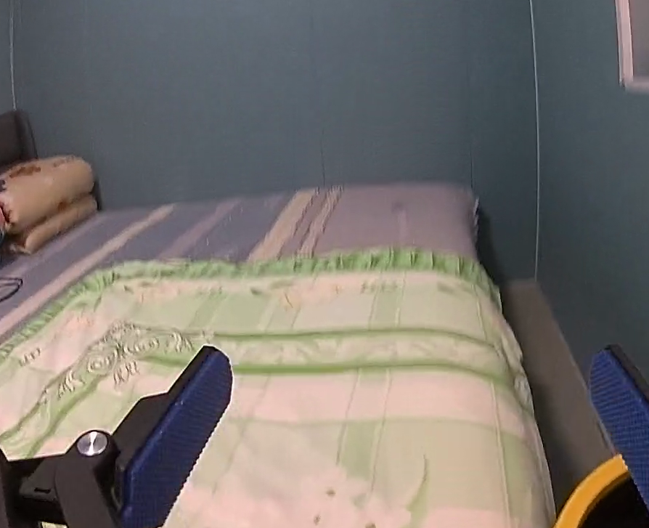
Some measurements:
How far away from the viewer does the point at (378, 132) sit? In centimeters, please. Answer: Roughly 168.1 centimetres.
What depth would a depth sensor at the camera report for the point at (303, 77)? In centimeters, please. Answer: Looks like 166.5 centimetres.
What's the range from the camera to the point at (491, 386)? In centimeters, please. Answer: It's 51.4 centimetres away.
